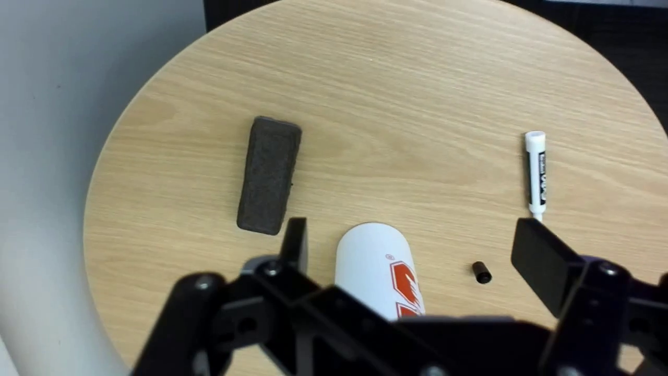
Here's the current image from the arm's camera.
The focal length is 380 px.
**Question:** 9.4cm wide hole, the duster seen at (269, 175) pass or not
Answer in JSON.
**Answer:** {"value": true}

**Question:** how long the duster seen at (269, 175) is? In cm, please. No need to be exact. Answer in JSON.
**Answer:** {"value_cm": 13}

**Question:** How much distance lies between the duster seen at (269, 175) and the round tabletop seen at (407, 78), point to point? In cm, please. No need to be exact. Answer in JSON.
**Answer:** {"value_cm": 17}

